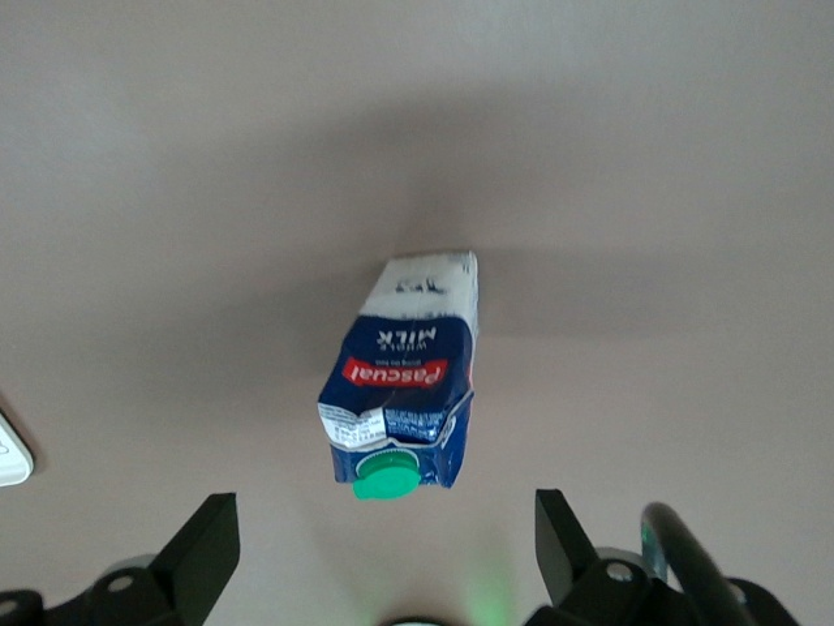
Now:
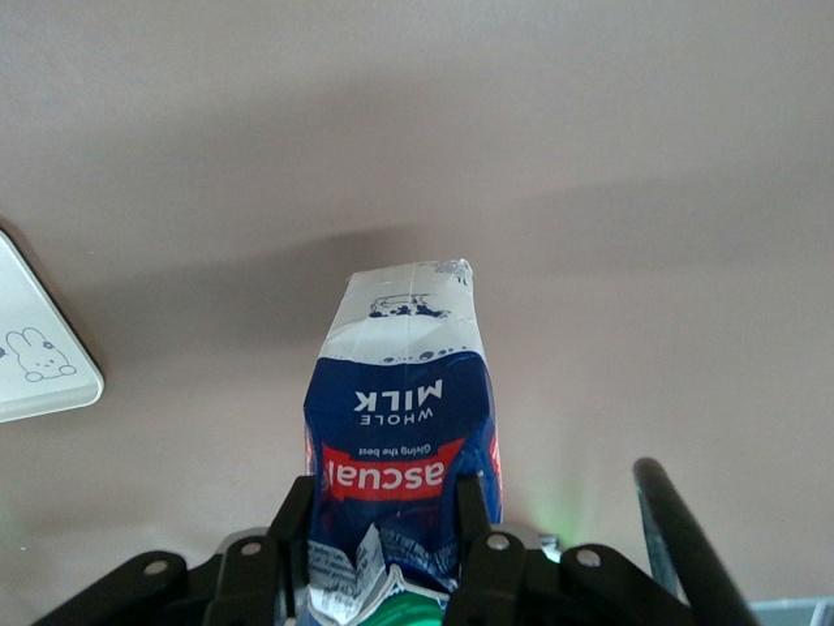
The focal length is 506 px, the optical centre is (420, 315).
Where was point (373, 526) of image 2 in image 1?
moved
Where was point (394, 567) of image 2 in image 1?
moved
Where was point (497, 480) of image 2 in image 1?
moved
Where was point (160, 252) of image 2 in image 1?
[75, 350]
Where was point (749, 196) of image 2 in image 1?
[635, 312]
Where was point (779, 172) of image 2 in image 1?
[663, 290]
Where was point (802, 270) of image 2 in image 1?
[705, 385]
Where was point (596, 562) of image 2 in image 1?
on the gripper
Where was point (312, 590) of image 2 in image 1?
moved
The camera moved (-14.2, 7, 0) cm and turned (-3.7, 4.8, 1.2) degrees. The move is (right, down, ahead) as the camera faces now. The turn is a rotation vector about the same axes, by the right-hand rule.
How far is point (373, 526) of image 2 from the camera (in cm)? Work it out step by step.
Match in image 1: it moved, so can't triangulate
Depth ~ 13.5 cm
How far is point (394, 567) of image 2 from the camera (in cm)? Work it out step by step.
Match in image 1: it moved, so can't triangulate
Depth ~ 13.0 cm
